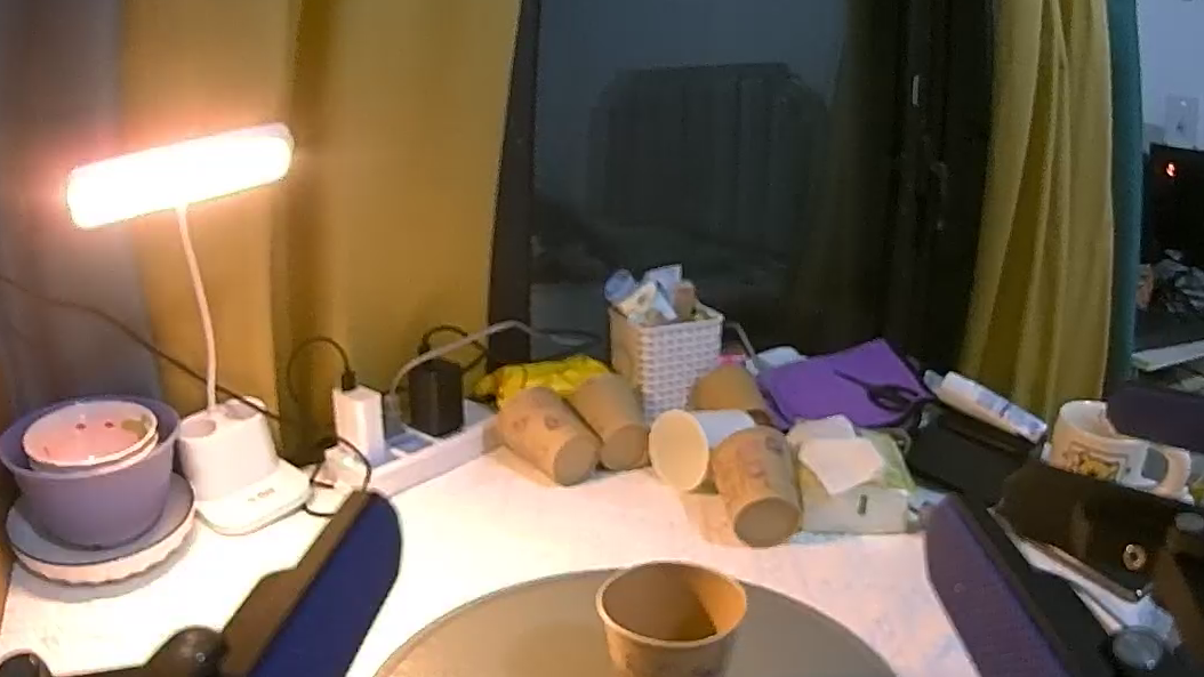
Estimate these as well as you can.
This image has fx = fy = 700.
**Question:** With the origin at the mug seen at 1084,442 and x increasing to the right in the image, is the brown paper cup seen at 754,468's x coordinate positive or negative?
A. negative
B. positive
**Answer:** A

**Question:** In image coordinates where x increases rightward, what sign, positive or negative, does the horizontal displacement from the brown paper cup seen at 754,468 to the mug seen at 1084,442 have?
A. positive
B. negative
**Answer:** A

